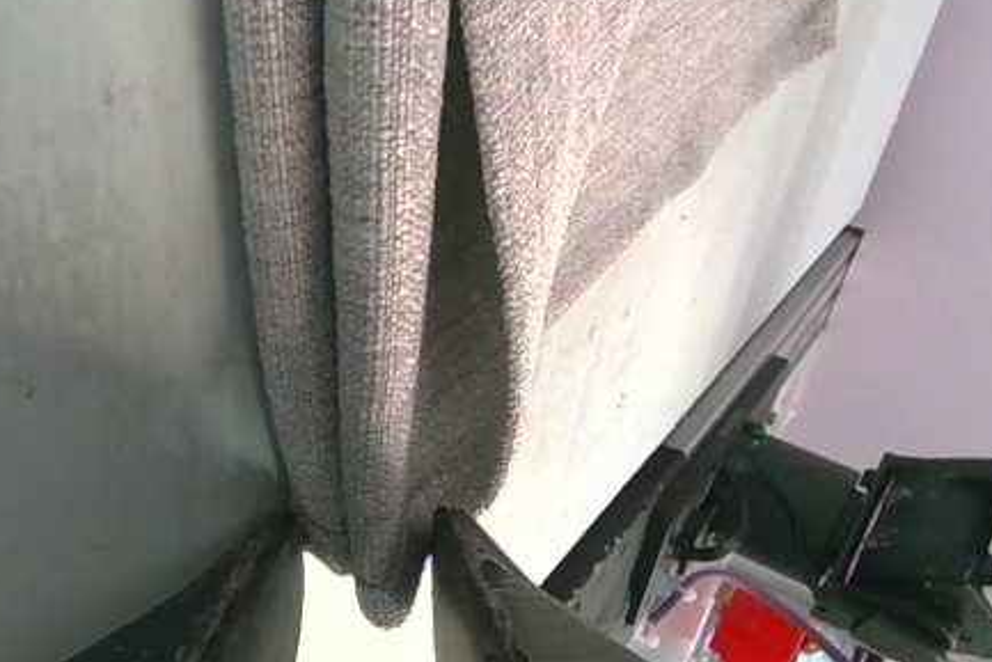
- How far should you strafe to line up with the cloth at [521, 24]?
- Right by 0.8 in.
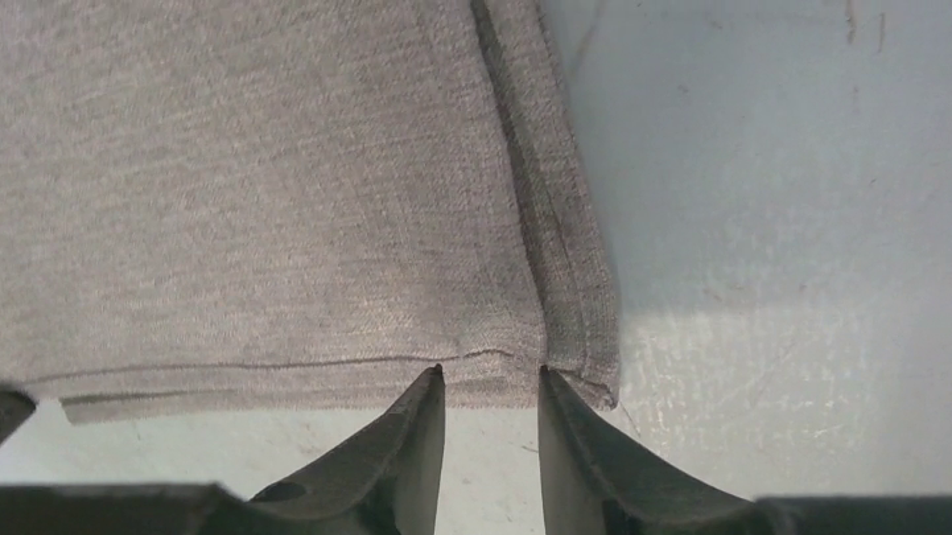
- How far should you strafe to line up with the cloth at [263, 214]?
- Left by 2.4 in.
